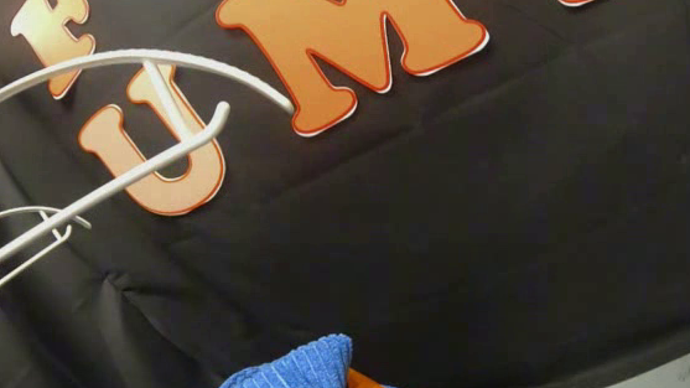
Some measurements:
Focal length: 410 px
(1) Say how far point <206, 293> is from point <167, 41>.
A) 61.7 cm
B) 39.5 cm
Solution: A
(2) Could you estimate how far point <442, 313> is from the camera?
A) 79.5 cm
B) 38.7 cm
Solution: A
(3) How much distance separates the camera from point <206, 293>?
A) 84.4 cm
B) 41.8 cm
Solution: A
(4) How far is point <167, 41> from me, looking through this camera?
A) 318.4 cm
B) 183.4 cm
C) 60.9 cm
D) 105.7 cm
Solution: C
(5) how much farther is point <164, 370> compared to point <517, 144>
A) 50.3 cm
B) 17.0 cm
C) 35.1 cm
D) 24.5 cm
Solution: B
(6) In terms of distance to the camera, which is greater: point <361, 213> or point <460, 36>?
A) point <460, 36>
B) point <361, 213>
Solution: B
